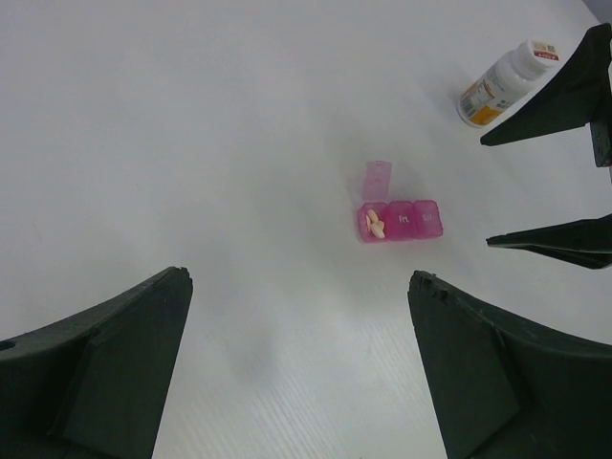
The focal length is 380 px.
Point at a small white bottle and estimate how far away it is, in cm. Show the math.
Location: (514, 74)
Endpoints: (493, 65), (521, 98)
Size in pixels = sqrt((521 - 493)^2 + (98 - 65)^2) = 43 px
Actual size: about 4.7 cm
Depth = focal length * actual size / size in pixels = 380 * 4.7 / 43 = 41.5 cm
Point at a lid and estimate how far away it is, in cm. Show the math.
Location: (377, 181)
Endpoints: (374, 200), (380, 160)
Size in pixels = sqrt((380 - 374)^2 + (200 - 160)^2) = 40 px
Actual size: about 3.9 cm
Depth = focal length * actual size / size in pixels = 380 * 3.9 / 40 = 37.0 cm
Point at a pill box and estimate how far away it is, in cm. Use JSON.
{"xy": [408, 220], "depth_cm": 37.6}
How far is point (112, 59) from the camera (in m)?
0.370
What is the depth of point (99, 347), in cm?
8.4
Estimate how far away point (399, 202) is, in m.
0.380
